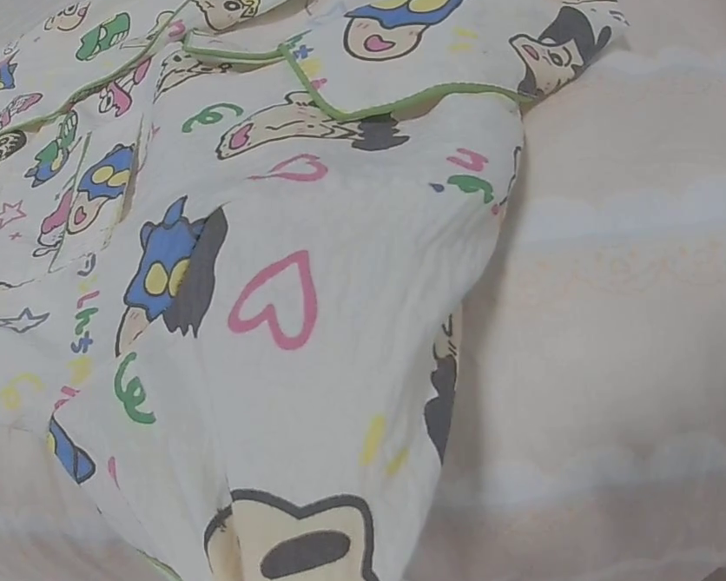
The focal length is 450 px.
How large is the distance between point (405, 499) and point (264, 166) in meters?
0.099

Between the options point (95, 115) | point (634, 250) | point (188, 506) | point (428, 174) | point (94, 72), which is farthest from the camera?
point (94, 72)

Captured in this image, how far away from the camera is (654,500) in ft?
0.380

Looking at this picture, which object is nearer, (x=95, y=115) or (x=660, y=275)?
(x=660, y=275)

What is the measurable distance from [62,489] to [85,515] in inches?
0.57

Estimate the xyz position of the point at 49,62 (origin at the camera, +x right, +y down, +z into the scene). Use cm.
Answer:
(-23.8, -20.4, 30.9)

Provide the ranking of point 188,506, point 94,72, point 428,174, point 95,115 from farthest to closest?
point 94,72 → point 95,115 → point 428,174 → point 188,506

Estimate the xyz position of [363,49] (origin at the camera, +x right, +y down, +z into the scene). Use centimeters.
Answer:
(0.3, -9.3, 17.2)

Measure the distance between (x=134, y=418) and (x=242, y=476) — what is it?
48 millimetres

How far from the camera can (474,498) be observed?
0.396 ft

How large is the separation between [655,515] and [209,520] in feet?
0.426

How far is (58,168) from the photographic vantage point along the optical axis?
0.212 meters

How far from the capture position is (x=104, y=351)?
0.410ft

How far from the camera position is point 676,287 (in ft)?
0.426

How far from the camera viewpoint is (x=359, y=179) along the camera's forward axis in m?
0.112

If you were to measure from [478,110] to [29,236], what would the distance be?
0.200 metres

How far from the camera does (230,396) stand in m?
0.078

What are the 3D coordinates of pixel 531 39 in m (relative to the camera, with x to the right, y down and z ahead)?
(0.067, -0.100, 0.173)

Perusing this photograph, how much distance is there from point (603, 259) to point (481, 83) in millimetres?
72

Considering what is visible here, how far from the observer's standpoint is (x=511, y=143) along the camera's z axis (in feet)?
0.472

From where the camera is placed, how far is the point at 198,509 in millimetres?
73

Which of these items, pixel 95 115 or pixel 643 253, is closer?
pixel 643 253
